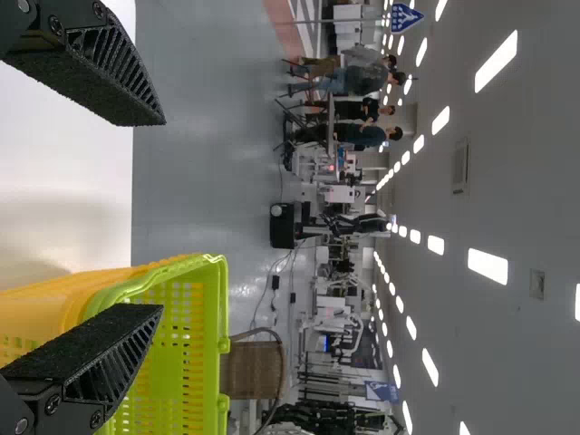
### Estimate the distance between the camera and point (315,410). A rough figure will do. Answer in a sentence.
The range from the camera to point (315,410) is 4.3 metres.

### How far away from the viewer does point (553,369) sit? A rough figure will do. Answer in a sentence.
Point (553,369) is at a depth of 2.9 metres.

### what depth is point (277,277) at
A rough figure will do. Answer in a sentence.
From where the picture was taken, point (277,277) is about 5.0 metres away.

